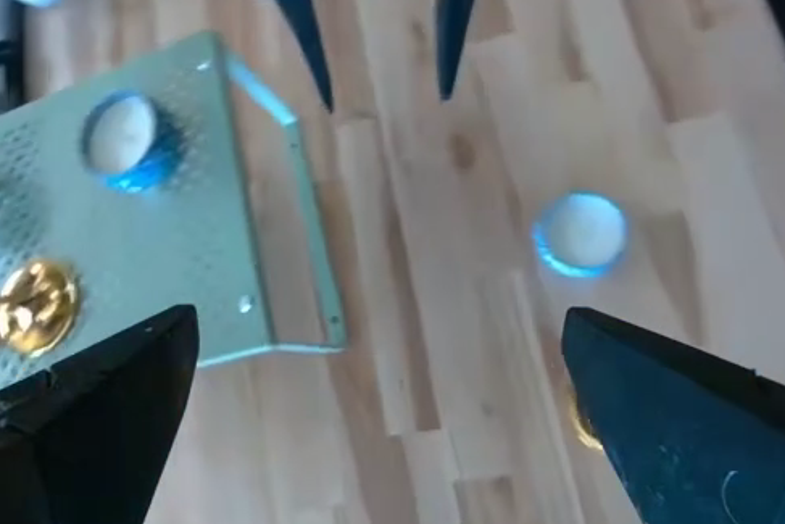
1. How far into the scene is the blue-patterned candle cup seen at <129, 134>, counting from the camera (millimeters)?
340 mm
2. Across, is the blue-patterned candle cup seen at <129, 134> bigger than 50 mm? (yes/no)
Yes
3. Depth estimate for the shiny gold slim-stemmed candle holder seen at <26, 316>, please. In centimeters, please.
35.5 cm
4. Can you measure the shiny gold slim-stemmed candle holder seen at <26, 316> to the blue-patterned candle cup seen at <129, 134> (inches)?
5.7 in
